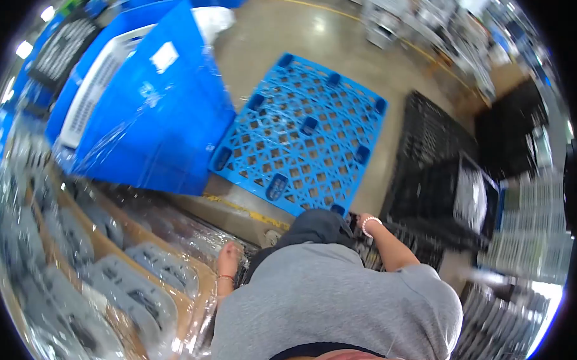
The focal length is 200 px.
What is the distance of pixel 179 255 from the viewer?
0.618 meters

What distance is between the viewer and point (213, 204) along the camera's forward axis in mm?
1343

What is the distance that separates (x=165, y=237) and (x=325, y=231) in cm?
66.5

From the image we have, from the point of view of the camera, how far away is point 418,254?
1.255m

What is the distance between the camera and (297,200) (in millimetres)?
1289

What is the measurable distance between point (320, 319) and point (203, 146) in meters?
1.162

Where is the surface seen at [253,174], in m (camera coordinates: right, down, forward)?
(-0.232, -0.035, 1.281)

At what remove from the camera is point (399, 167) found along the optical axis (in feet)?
4.311

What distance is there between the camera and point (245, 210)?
1.357 m

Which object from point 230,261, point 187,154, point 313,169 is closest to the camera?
point 230,261

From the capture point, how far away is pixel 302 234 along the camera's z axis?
0.560 m

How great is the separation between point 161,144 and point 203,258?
530 millimetres

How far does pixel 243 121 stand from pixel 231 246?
0.995m

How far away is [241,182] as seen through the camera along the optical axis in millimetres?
1280

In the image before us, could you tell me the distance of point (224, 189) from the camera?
4.510 feet

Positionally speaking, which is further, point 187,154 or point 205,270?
point 187,154

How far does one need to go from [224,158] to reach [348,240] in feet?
3.749

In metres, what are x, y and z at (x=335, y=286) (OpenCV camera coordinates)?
(0.057, 0.125, 0.202)

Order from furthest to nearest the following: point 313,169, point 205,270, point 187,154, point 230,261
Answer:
point 313,169 → point 187,154 → point 205,270 → point 230,261

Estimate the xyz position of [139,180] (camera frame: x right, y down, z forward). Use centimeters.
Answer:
(-59.8, -0.5, 62.3)

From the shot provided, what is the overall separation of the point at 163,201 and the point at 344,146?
4.492 ft
